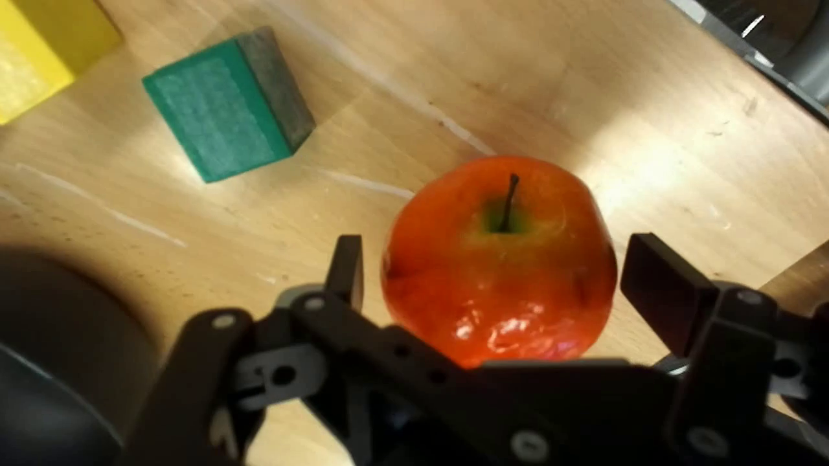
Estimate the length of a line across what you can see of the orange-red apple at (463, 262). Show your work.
Actual size ≈ 7.1 cm
Edges: (382, 270), (613, 250)
Size in the image = sqrt((613 - 382)^2 + (270 - 250)^2) = 232 px
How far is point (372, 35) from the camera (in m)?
0.168
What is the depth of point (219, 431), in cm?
7.9
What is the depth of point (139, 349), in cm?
23.0
